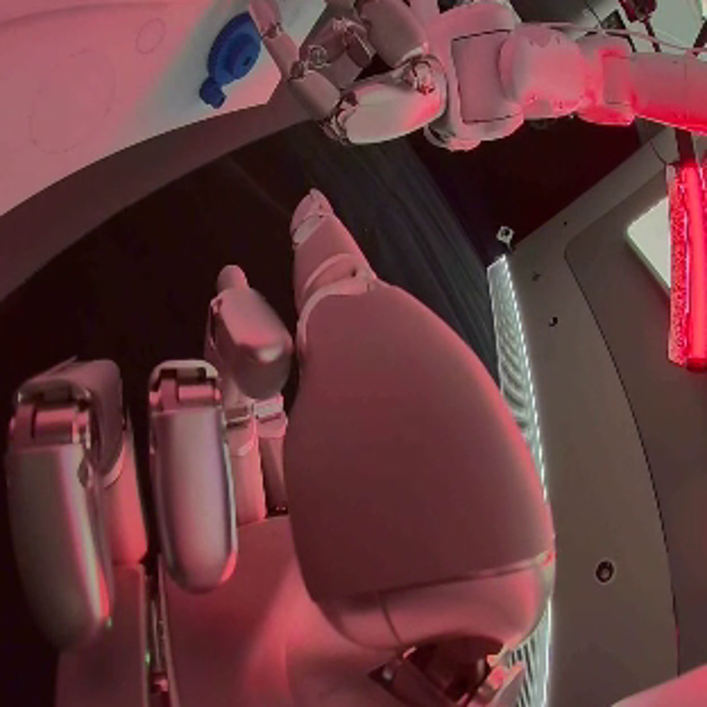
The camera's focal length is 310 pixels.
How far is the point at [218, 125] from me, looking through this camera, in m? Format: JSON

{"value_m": 0.340}

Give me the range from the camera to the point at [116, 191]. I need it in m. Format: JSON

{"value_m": 0.228}

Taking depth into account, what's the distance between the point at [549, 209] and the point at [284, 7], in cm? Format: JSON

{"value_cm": 345.5}

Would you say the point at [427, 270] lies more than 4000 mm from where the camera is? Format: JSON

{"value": false}

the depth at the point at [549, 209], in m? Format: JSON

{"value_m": 2.759}

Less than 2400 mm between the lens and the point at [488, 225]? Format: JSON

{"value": false}

